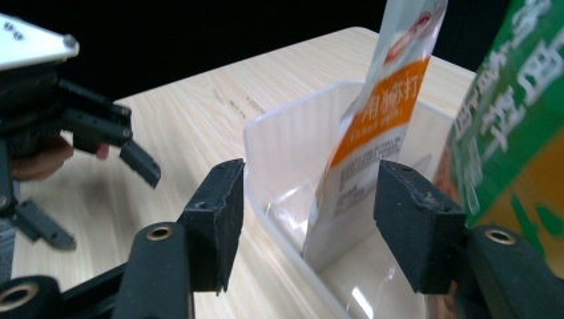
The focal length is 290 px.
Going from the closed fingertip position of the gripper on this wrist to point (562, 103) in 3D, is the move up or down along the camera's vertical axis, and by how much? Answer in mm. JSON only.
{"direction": "up", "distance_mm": 23}

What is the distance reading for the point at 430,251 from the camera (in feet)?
0.233

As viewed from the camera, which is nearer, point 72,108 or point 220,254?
point 220,254

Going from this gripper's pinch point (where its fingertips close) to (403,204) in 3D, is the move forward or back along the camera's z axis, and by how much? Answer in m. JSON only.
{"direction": "back", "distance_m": 0.030}

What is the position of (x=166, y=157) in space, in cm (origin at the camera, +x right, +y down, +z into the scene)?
(-13.4, -0.2, 33.7)

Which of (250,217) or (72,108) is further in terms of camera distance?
(250,217)

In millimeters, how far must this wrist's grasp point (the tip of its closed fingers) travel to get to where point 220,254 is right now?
50

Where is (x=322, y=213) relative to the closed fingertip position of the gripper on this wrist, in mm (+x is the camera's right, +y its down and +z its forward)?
(16, 26, 60)

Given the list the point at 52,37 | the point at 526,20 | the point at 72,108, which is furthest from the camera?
the point at 72,108

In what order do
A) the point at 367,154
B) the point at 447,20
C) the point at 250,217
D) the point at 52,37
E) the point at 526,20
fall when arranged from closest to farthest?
the point at 526,20
the point at 367,154
the point at 52,37
the point at 250,217
the point at 447,20

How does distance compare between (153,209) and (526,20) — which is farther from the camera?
(153,209)

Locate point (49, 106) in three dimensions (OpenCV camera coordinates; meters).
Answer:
(-0.167, -0.038, 0.207)

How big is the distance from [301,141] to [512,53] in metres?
0.172

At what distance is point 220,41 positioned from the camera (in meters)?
0.877

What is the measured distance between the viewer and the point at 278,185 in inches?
10.86

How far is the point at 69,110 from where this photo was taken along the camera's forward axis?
0.711ft

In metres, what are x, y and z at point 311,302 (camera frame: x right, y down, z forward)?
(0.022, 0.106, 0.214)

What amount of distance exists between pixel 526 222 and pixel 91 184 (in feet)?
1.192

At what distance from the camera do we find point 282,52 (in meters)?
0.522

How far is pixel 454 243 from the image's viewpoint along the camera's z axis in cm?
7.0

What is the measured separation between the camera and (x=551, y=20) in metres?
0.096

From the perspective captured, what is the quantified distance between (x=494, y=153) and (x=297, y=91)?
0.332 m

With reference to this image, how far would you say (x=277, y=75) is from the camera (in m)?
0.464

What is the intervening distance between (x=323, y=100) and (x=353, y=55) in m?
0.290

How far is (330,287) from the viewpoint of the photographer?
0.722 feet

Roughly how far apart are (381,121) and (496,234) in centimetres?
9.1

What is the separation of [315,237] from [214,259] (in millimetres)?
124
